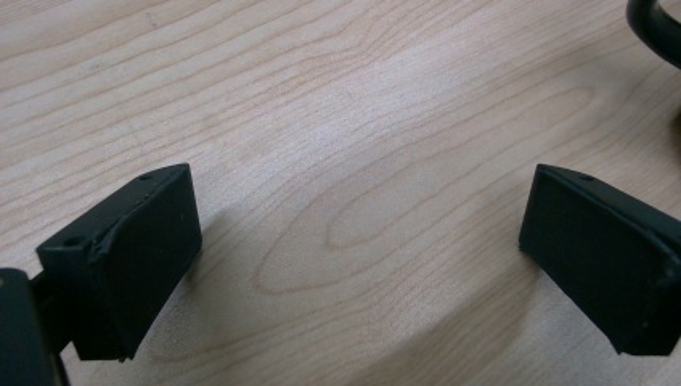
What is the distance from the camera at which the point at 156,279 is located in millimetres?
68

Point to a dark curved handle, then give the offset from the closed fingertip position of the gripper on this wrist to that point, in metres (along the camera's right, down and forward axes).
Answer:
[654, 32], offset (0.087, -0.042, -0.006)

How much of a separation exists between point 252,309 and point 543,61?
126mm

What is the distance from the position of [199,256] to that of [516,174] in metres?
0.095

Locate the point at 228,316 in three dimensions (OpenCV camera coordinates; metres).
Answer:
(-0.028, 0.031, 0.088)

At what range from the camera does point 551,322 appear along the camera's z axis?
0.089 meters

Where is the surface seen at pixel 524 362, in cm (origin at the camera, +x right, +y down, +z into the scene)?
(4.5, 4.2, 8.6)

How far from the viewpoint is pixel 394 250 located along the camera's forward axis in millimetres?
96

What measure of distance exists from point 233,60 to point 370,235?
0.251ft

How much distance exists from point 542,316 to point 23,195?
14.7cm

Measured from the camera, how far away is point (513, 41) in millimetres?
126

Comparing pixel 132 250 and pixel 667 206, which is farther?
pixel 667 206

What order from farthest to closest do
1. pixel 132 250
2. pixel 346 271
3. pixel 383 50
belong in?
pixel 383 50
pixel 346 271
pixel 132 250

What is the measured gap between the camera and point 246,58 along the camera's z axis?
0.394 ft

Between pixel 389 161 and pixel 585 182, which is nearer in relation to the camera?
pixel 585 182

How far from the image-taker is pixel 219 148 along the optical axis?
0.107 metres

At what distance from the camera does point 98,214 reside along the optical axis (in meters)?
0.062

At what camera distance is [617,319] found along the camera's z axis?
0.209 ft
